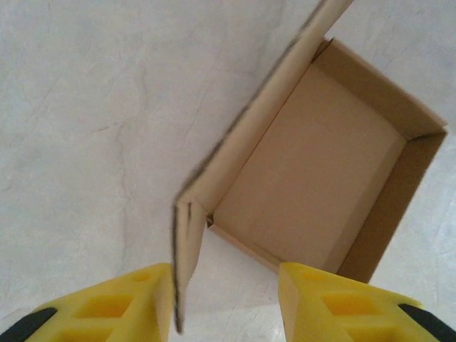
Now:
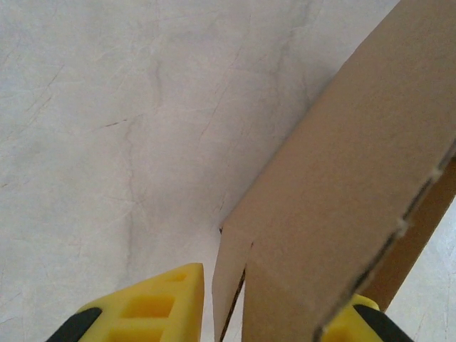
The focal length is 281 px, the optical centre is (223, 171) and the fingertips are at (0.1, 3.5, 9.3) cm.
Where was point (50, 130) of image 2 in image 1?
[48, 137]
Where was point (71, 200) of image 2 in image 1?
[69, 199]
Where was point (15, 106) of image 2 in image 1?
[16, 117]
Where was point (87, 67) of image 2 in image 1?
[79, 78]
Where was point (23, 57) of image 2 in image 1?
[22, 73]
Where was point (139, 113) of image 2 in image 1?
[127, 117]
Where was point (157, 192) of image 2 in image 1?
[148, 188]
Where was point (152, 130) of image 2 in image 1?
[140, 132]
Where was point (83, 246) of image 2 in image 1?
[82, 241]
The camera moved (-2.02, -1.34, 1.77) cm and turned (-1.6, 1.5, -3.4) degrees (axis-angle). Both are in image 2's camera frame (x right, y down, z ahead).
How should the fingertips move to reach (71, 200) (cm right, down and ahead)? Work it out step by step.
Same point in image 1: (69, 199)
Lens distortion: small
With the camera's turn undone = (69, 199) rotated by (1.6, -1.5, 3.4) degrees = (58, 182)
Parallax in y = 182 - 200 = -18 px
Pixels from centre = 182 - 171 = 11 px
Depth = (focal length × move down - pixels from centre × move ahead) / parallax = (281 × (-1.34) - 11 × 1.77) / (-18) = (-376.54 - 19.47) / (-18) = -396.01 / (-18) = 22.0 cm
Right of the camera ≈ -12.1 cm
Down from the camera ≈ 2.3 cm
Offset = (right, down, depth) - fingertips = (-12.1, 2.3, 22.0) - (0.1, 3.5, 9.3) = (-12.2, -1.2, 12.7) cm
Between the fingers? no
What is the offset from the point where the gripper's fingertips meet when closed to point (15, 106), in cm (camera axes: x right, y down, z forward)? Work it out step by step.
Same point in image 1: (16, 117)
Lens distortion: small
With the camera's turn undone = (16, 117) rotated by (1.6, -1.5, 3.4) degrees = (7, 95)
Parallax in y = 95 - 106 = -11 px
Pixels from centre = 95 - 171 = -76 px
Depth = (focal length × move down - pixels from centre × move ahead) / parallax = (281 × (-1.34) - (-76) × 1.77) / (-11) = (-376.54 - (-134.52)) / (-11) = -242.02 / (-11) = 22.0 cm
Right of the camera ≈ -16.6 cm
Down from the camera ≈ -5.2 cm
Offset = (right, down, depth) - fingertips = (-16.6, -5.2, 22.0) - (0.1, 3.5, 9.3) = (-16.7, -8.7, 12.7) cm
Between the fingers? no
